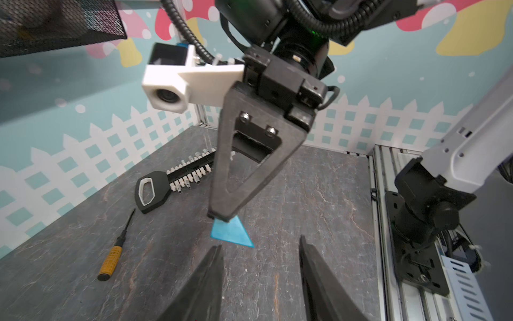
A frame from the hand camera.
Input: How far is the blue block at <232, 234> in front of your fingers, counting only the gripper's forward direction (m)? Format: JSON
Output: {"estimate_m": 0.021}
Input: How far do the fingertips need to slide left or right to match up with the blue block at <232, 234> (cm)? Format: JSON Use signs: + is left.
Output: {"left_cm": 1.8}
